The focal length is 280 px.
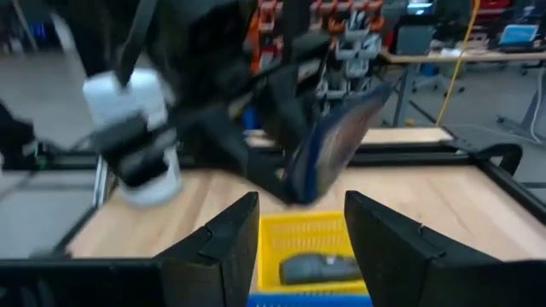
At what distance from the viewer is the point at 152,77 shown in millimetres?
429

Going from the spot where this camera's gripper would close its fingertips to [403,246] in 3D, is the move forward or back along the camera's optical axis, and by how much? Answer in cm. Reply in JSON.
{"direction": "back", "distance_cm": 4.4}

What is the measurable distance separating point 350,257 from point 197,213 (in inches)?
10.18

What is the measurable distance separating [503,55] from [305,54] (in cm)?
234.3

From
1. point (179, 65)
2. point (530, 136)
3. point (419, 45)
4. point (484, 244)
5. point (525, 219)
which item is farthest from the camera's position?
point (530, 136)

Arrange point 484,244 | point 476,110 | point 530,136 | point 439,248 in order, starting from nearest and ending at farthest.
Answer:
1. point 439,248
2. point 484,244
3. point 530,136
4. point 476,110

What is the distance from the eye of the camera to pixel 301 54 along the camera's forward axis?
210 mm

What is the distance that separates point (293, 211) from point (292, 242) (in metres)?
0.076

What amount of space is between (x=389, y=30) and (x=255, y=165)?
212.7 cm

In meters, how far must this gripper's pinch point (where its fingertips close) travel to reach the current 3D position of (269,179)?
0.055

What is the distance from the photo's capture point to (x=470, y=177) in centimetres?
52.5

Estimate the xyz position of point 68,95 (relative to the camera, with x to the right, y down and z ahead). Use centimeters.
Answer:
(-284.9, -83.1, 378.2)

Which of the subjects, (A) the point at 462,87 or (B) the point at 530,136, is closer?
(B) the point at 530,136

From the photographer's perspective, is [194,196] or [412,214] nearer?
[412,214]

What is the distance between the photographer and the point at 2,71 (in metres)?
4.769

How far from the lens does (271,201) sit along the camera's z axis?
48.8cm

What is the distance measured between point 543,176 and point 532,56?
84.2 cm

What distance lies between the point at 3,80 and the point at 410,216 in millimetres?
6201

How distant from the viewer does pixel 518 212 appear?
1.442 ft

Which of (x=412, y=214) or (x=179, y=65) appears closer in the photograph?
(x=179, y=65)

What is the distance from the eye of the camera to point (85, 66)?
472mm

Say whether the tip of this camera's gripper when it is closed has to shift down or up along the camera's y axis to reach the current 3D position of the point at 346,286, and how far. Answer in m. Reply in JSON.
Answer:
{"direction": "down", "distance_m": 0.114}

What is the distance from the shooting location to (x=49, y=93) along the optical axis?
3.884 meters

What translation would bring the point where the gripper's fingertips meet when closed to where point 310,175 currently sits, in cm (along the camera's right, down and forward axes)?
(0.6, -1.0, 1.2)

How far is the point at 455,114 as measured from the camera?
2.875m

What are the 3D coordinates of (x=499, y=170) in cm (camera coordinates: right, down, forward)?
(42.9, 3.0, 51.8)

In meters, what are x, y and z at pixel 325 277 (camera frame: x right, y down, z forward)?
(0.057, 0.136, 0.304)
